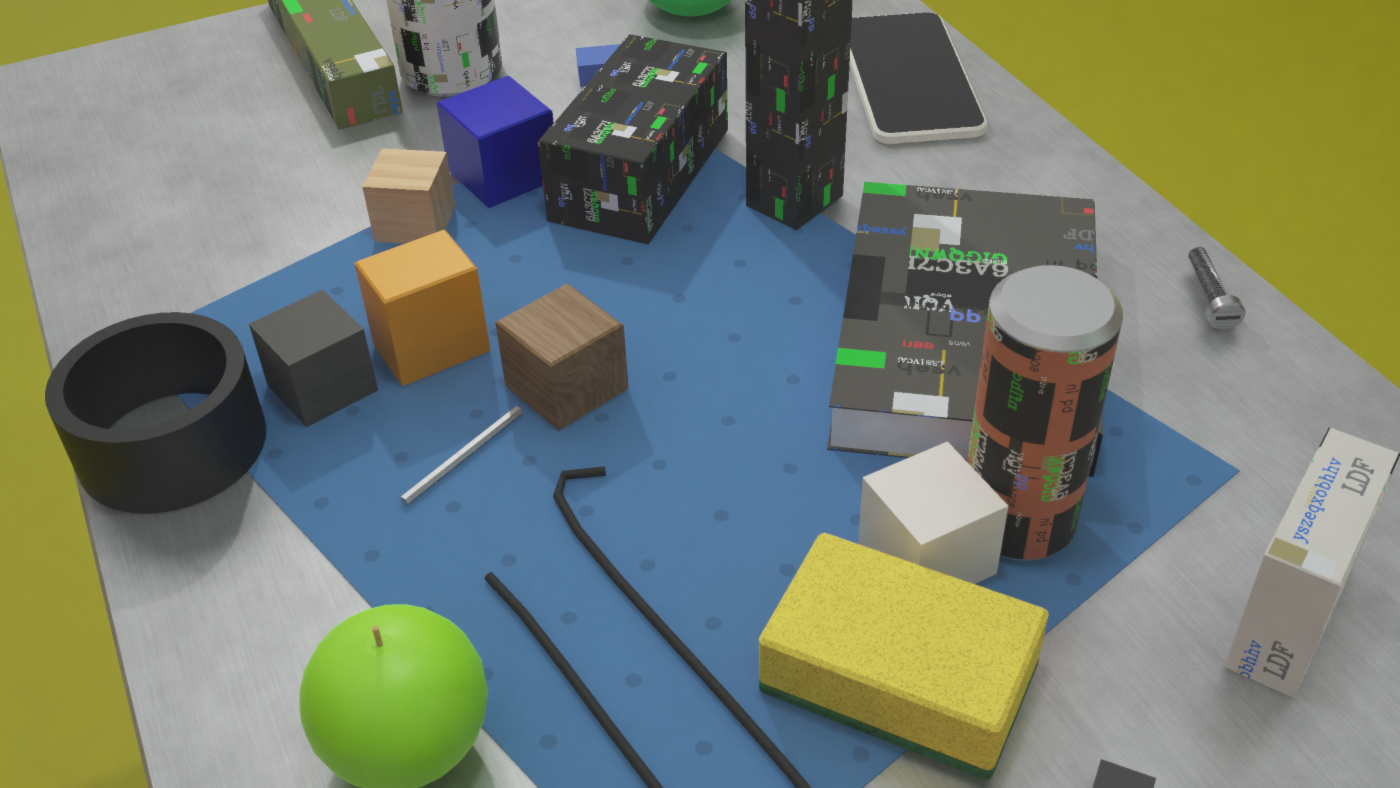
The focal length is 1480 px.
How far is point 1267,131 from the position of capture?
2046 mm

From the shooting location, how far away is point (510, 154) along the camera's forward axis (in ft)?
2.849

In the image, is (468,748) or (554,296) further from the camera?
(554,296)

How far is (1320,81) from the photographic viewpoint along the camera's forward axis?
2.136m

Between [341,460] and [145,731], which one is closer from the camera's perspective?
[145,731]

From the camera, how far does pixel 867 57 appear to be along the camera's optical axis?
0.984 meters

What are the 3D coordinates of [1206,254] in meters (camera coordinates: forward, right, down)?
(0.813, 0.277, -0.076)

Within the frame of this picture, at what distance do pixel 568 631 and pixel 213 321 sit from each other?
0.247 m

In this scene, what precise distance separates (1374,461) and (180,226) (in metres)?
0.656

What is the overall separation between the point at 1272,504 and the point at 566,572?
331 millimetres

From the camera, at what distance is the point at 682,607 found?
0.659 metres

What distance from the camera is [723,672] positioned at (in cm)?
63.2

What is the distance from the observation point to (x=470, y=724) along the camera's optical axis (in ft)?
1.877

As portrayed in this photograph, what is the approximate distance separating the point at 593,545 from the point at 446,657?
0.126 metres

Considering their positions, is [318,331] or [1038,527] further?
[318,331]

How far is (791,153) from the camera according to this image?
826 mm

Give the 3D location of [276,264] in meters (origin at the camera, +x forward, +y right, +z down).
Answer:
(0.850, -0.242, -0.074)
